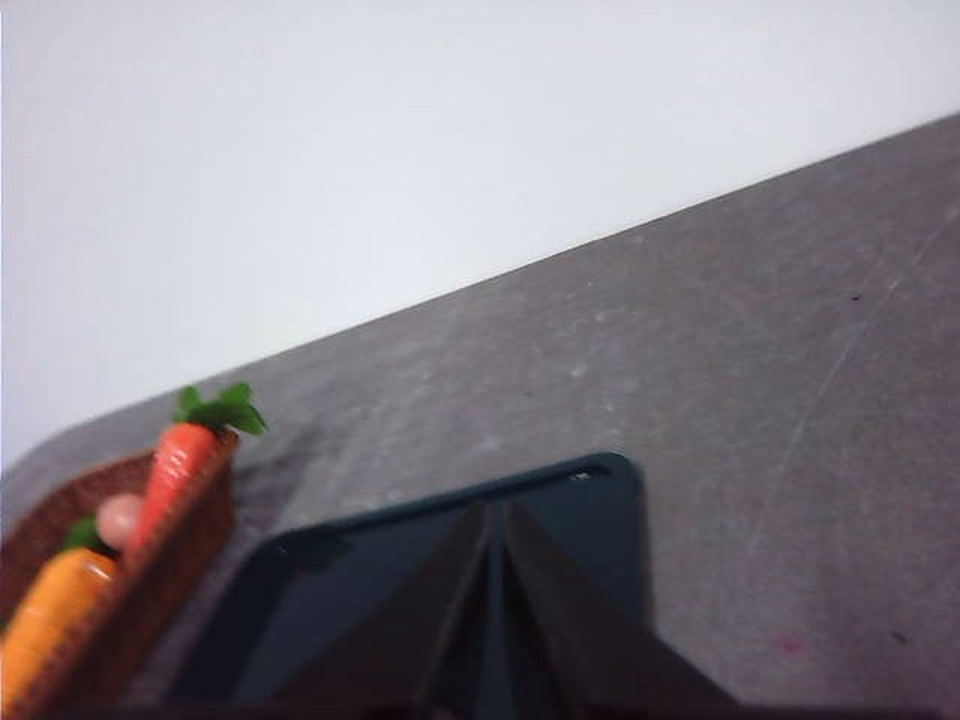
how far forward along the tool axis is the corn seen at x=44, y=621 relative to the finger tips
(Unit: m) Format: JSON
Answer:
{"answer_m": 0.214}
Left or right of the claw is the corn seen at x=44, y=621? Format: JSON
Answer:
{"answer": "left"}
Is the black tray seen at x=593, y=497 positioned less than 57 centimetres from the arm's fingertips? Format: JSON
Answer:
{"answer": true}
